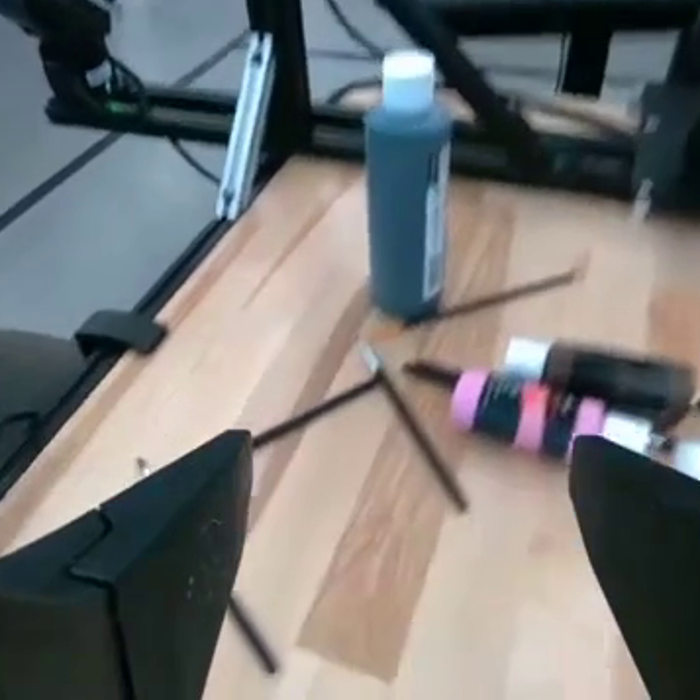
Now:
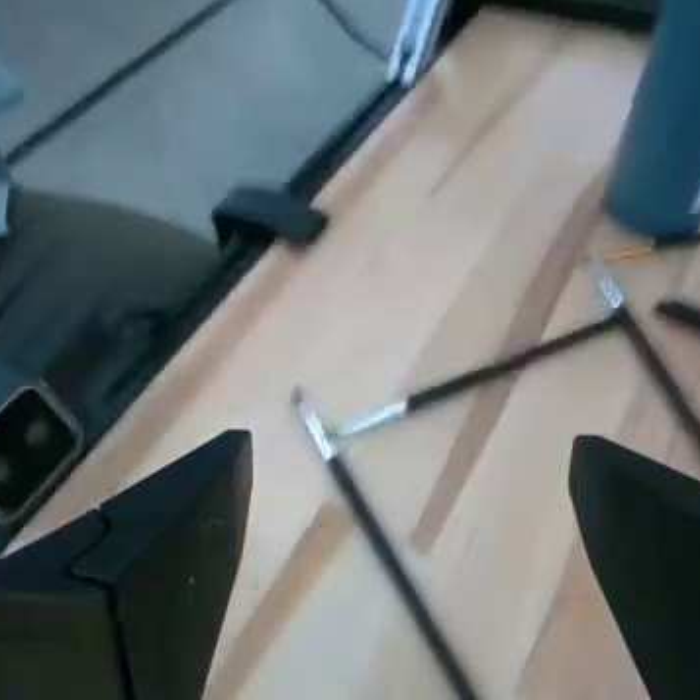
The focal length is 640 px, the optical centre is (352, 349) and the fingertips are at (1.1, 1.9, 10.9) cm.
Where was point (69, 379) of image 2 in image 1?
out of view
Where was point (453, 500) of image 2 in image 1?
[257, 523]
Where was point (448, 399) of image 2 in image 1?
[257, 450]
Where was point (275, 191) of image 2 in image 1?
[125, 312]
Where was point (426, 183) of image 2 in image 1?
[243, 295]
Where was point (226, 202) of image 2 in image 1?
[86, 325]
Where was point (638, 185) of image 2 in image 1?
[384, 283]
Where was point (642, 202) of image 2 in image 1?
[389, 293]
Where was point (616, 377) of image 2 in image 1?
[376, 419]
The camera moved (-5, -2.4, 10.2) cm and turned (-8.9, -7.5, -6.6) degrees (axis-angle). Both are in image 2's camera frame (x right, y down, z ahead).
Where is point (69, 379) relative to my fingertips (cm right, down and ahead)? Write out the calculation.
In image 1: out of view, so can't triangulate
Estimated depth ≈ 25.5 cm
Right of the camera = (x - centre x) · depth / focal length = (69 - 352) · 25.5 / 640 = -11.3 cm
Down from the camera = (y - centre y) · depth / focal length = (379 - 349) · 25.5 / 640 = 1.2 cm
From the fingertips = (right, down, depth) - fingertips = (-11.3, 1.2, 25.5) - (1.1, 1.9, 10.9) = (-12.4, -0.7, 14.6) cm
Between the fingers? no
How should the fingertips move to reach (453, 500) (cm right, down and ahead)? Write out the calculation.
In image 1: (257, 523)
Lens distortion: small
Without the rotation = (257, 523) rotated by (8.9, 7.5, 6.6) degrees = (330, 412)
Disparity in x = 330 - 453 = -123 px
Pixels from centre = 330 - 352 = -22 px
Depth = (focal length · move right - pixels from centre · move ahead) / disparity = (640 · (-5) - (-22) · 10.2) / (-123) = (-3200 - (-224.4)) / (-123) = -2975.6 / (-123) = 24.2 cm
Right of the camera = (x - centre x) · depth / focal length = (453 - 352) · 24.2 / 640 = 3.8 cm
Down from the camera = (y - centre y) · depth / focal length = (500 - 349) · 24.2 / 640 = 5.7 cm
From the fingertips = (right, down, depth) - fingertips = (3.8, 5.7, 24.2) - (1.1, 1.9, 10.9) = (2.7, 3.8, 13.3) cm
Between the fingers? no
